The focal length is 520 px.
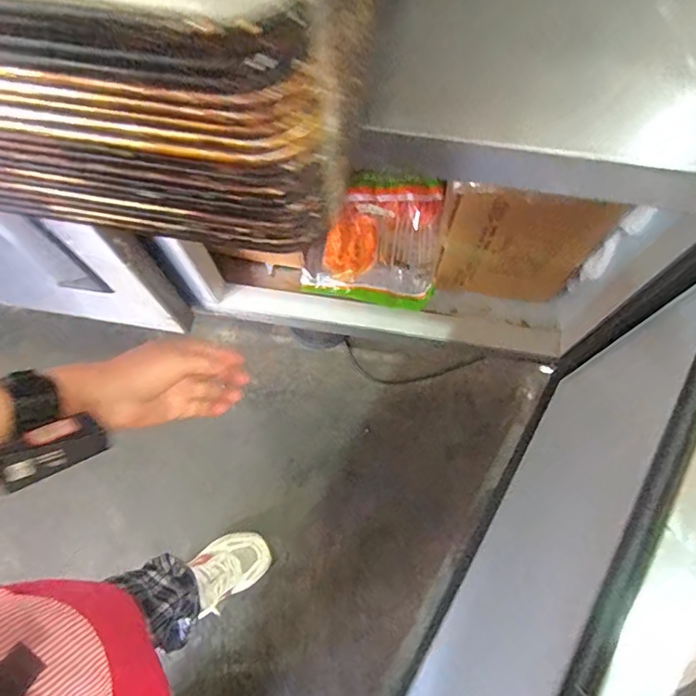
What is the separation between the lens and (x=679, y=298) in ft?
1.975

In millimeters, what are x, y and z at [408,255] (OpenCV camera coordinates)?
(116, -178, 1011)

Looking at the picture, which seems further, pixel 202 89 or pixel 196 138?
pixel 196 138

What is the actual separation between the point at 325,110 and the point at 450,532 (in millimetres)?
949

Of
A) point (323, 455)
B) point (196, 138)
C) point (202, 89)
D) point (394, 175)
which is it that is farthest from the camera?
point (323, 455)

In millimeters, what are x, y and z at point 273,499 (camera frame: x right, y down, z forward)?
(-153, 311, 1070)

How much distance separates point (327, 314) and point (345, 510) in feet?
1.328

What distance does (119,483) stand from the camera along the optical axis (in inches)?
43.39

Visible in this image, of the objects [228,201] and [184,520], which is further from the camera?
[184,520]

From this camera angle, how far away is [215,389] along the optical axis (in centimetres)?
52.1

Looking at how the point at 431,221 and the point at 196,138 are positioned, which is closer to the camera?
the point at 196,138

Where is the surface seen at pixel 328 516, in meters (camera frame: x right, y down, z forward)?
(-0.039, 0.344, 1.067)

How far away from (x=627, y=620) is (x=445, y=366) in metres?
0.814

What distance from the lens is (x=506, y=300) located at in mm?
981

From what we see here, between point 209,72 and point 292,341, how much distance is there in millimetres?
984

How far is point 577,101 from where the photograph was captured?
108.2cm

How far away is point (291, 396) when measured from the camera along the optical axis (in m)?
1.131

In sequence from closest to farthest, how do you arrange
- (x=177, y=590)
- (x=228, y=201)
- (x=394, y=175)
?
(x=228, y=201) < (x=177, y=590) < (x=394, y=175)

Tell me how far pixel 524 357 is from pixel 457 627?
1.607 ft

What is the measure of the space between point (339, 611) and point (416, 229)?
2.517ft

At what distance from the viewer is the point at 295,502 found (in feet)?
3.517

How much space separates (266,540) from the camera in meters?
1.055

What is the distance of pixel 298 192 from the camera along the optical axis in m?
0.294
